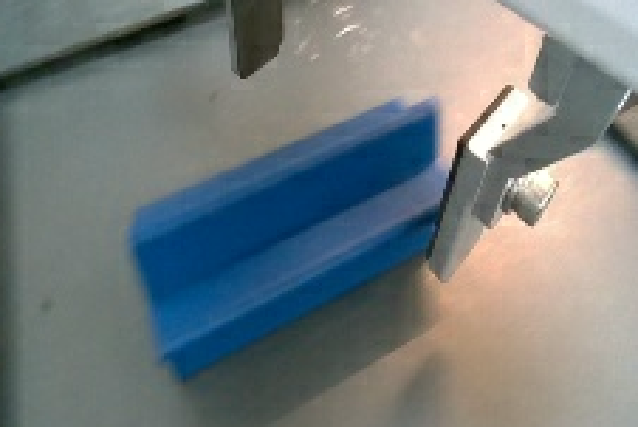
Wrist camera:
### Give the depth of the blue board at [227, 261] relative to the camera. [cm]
~13 centimeters.

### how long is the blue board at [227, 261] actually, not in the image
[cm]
~10 centimeters.

